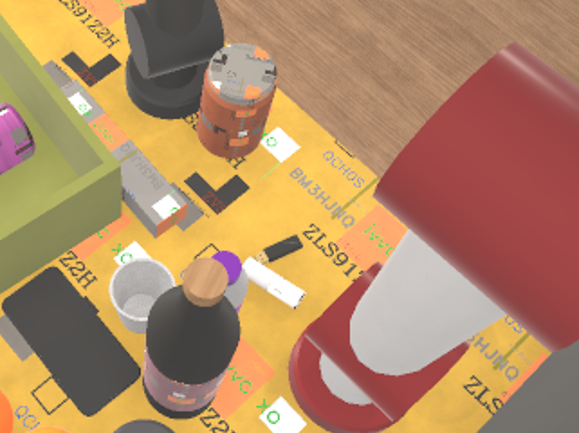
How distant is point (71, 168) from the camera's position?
0.892m

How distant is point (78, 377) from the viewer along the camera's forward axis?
79.1cm

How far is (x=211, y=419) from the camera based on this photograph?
2.653 feet

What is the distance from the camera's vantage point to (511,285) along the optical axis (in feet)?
1.183

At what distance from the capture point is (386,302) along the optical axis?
1.784 ft

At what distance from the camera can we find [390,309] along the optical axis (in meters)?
0.544

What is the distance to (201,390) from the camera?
0.695m

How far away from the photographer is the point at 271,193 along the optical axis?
3.044ft

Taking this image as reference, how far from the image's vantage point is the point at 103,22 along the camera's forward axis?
98.9cm
